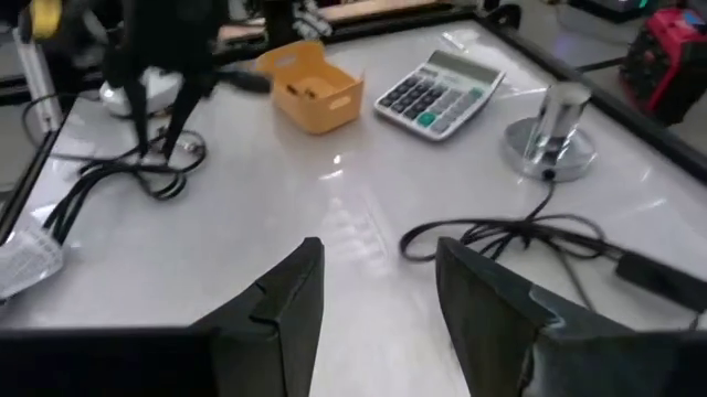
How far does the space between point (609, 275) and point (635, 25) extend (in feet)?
10.300

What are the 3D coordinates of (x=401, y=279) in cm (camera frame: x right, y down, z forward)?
(4.3, 7.3, 32.4)

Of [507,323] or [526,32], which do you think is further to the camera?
[526,32]

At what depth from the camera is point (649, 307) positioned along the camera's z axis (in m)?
0.292

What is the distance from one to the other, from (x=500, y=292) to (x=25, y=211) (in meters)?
0.541

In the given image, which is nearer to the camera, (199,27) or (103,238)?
(199,27)

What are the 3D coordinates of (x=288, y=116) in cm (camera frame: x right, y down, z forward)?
(-8.6, -11.0, 48.6)

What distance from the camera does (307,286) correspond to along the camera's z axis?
76 mm

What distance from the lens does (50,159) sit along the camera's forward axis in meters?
0.487

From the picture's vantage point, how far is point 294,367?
0.069 metres

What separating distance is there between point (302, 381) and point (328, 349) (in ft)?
0.738

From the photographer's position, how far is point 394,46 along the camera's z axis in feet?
2.116

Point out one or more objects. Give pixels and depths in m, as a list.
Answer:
- calculator (440, 94): 0.486 m

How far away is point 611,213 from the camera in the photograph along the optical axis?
35.8 centimetres

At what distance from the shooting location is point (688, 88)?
163.5 cm

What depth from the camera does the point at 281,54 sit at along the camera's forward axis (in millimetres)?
527

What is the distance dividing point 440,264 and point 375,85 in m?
0.493

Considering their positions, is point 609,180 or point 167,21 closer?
point 167,21
